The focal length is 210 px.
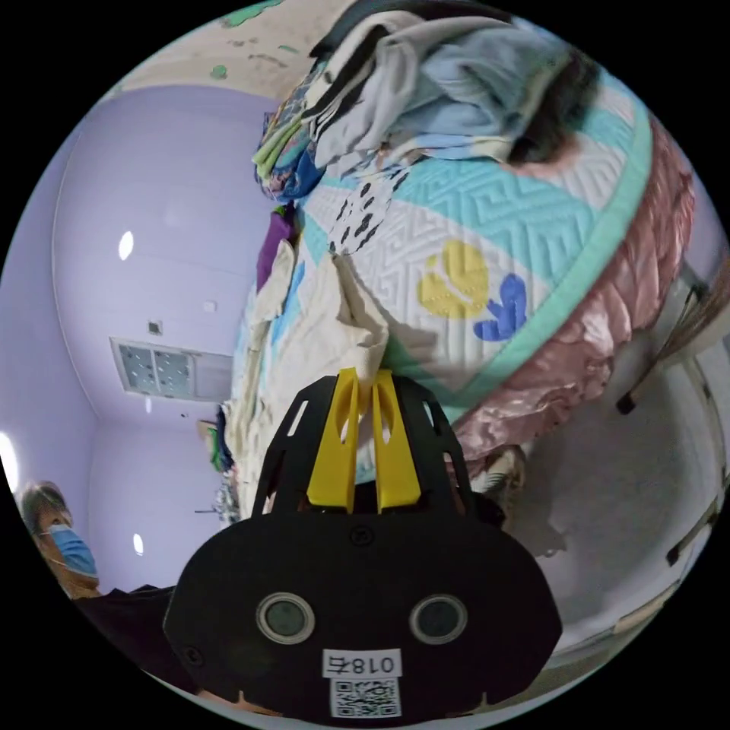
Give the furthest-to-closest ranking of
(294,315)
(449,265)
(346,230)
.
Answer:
(294,315) → (346,230) → (449,265)

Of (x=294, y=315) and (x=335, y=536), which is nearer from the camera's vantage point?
(x=335, y=536)

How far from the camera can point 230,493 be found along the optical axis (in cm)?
76.3

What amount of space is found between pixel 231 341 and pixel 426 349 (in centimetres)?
197.1

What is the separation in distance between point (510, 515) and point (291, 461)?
0.604 m

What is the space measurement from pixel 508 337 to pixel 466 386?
3.8cm

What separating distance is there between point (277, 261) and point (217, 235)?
108.9cm

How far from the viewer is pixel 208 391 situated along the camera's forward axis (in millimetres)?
1990

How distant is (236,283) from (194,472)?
243.6cm

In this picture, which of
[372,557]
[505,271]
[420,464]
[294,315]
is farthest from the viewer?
[294,315]

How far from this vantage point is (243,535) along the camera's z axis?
0.041 meters

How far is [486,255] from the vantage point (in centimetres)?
9.6

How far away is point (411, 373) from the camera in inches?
5.41

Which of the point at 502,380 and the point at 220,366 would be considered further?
the point at 220,366

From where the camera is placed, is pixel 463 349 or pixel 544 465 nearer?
pixel 463 349

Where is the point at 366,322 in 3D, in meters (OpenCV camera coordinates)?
(0.001, -0.037, 0.162)

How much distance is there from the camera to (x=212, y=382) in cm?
193.0

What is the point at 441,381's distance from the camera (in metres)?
0.128

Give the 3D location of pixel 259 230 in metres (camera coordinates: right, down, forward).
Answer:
(-0.674, -0.905, 1.099)

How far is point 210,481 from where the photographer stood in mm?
2104

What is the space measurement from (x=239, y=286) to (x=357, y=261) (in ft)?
5.053

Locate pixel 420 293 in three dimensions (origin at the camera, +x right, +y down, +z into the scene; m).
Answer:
(0.035, -0.049, 0.126)

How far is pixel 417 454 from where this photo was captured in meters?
0.072
